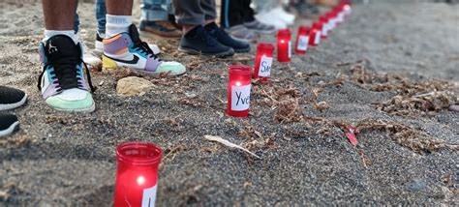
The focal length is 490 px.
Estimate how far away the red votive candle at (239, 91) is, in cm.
206.8
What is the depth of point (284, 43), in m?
3.27
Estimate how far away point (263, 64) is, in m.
2.68
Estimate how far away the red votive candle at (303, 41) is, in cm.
379.5
